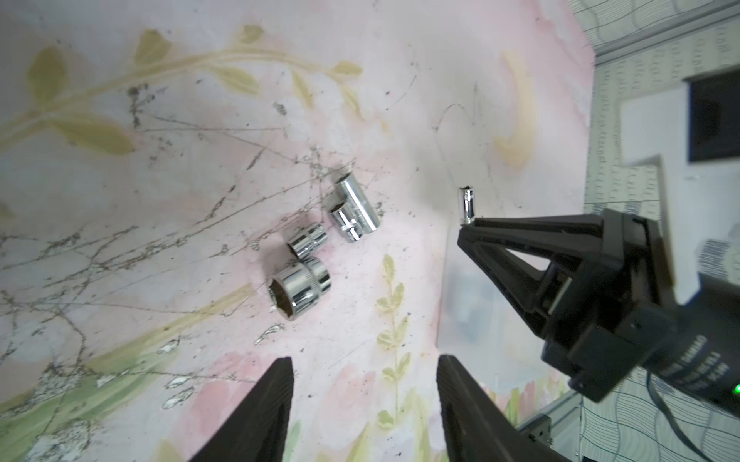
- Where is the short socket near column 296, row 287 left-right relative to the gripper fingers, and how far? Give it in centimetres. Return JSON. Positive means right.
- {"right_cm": -4.2}
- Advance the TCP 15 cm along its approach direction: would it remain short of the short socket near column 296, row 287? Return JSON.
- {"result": false}
